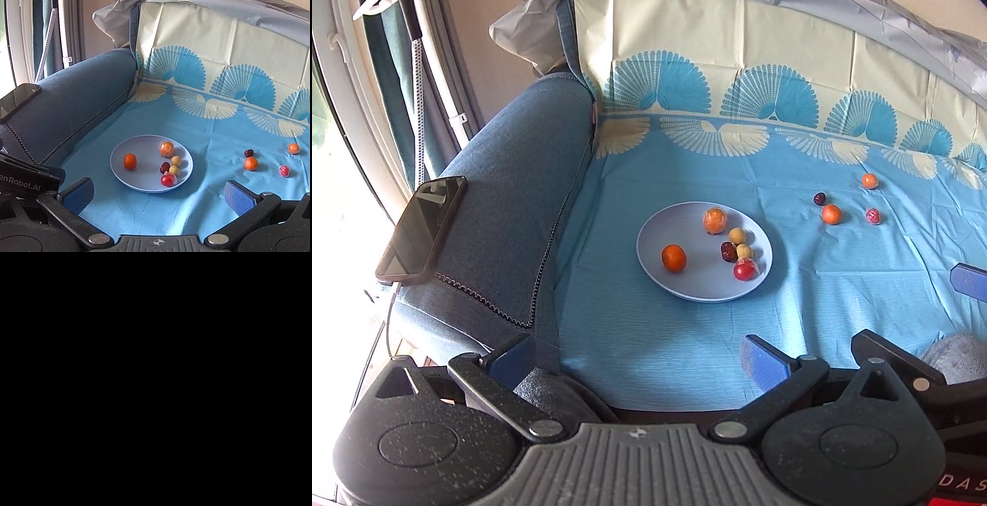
### I need to know: is the spot at pixel x=51, y=47 nearer the camera than the cloth-covered backrest at x=242, y=54 is? Reply YES or NO.
NO.

### I need to know: is the wrapped red fruit at x=284, y=171 nearer the camera than the dark fruit at x=248, y=153 is? Reply YES or NO.
YES.

### I need to know: is the phone at x=13, y=102 nearer the camera than the pale blue plate at x=145, y=146 is? Reply YES or NO.
YES.

### I need to know: is the spot at pixel x=233, y=21 nearer the camera than the blue sofa armrest at x=66, y=103 is? Reply YES or NO.
NO.

### I need to know: is the spot at pixel x=238, y=12 nearer the camera than the spot at pixel x=171, y=56 is? Reply YES or NO.
YES.

### I need to know: is the red tomato at x=166, y=181 nearer the camera than the spot at pixel x=105, y=244 is? Reply YES or NO.
NO.

